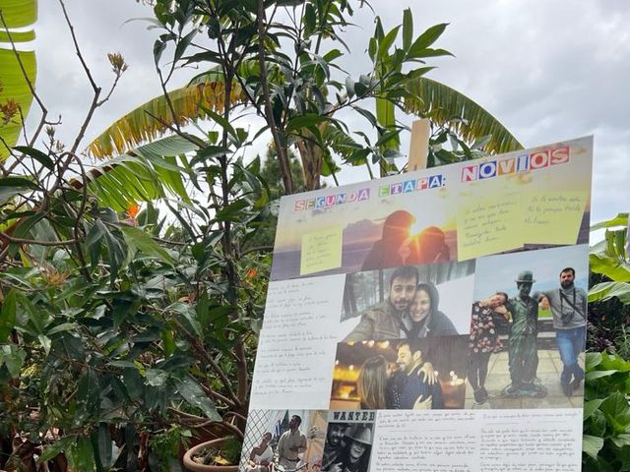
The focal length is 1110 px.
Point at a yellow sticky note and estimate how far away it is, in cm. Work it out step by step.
Position in the image: (488, 225)
Edges: (457, 246), (520, 205)
Span in pixels = √((520 − 457)² + (246 − 205)²) = 75 px
Physical span ≈ 11.5 cm
Depth = focal length × physical span / span in pixels = 1110 × 11.5 / 75 = 170.2 cm
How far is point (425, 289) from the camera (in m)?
1.743
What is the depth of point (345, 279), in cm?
185.0
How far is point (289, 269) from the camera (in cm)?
193.7
